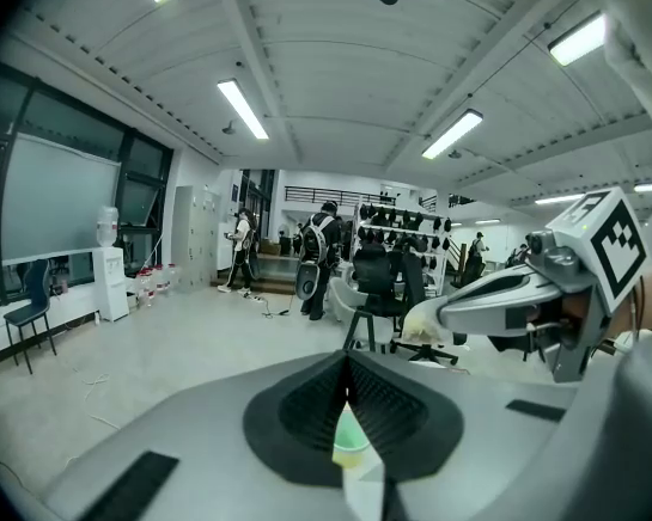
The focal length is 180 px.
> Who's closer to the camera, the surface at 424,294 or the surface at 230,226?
The surface at 424,294
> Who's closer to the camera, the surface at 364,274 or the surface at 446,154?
The surface at 364,274
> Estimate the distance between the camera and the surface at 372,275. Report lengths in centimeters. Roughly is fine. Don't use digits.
Two hundred seventeen centimetres
